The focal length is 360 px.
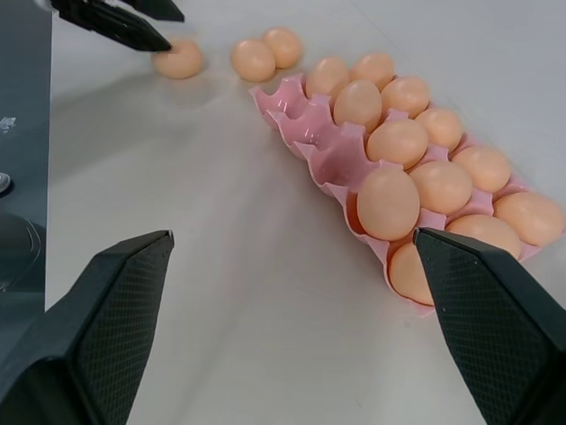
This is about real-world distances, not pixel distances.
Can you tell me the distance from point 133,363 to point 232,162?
0.237m

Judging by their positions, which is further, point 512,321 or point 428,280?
point 428,280

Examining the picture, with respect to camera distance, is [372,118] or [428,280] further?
[372,118]

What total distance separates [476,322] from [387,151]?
0.676ft

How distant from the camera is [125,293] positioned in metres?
0.070

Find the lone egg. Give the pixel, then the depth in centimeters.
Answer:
(178,59), 34.8 centimeters

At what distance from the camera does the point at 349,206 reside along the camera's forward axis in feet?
0.783

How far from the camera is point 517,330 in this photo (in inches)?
2.46

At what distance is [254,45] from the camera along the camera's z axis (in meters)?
0.354

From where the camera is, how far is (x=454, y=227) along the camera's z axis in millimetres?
230

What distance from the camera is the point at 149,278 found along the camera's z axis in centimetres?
8.4

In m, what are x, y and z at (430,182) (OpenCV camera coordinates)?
(0.101, -0.021, 0.243)

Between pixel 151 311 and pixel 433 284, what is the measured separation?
7.3 centimetres

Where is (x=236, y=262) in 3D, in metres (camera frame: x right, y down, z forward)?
(-0.032, 0.034, 0.241)

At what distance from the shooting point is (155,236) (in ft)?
0.308

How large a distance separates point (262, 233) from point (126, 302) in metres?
0.187

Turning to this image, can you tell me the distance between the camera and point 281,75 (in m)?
0.375
